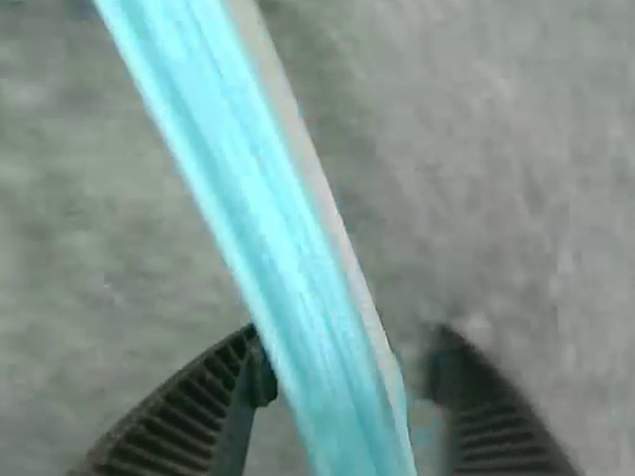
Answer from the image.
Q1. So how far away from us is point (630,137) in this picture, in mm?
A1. Approx. 264 millimeters

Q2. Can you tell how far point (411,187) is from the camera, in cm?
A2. Approx. 23.4 centimeters

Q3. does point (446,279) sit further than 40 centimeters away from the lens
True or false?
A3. False

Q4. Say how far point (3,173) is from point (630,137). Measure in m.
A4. Approx. 0.271 meters

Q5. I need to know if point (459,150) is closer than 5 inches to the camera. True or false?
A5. False

